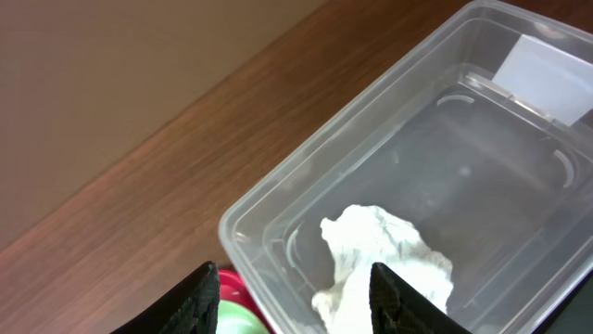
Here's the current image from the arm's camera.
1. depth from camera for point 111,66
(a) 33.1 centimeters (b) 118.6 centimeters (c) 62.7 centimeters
(a)
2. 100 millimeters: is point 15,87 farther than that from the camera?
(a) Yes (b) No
(a)
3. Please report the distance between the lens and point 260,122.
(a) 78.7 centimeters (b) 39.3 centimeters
(b)
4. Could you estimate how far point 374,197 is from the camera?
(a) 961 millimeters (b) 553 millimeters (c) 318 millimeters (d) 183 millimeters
(c)
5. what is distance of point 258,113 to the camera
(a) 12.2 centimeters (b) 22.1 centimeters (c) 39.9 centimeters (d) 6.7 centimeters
(c)
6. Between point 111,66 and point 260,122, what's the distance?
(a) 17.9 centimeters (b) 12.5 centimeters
(a)
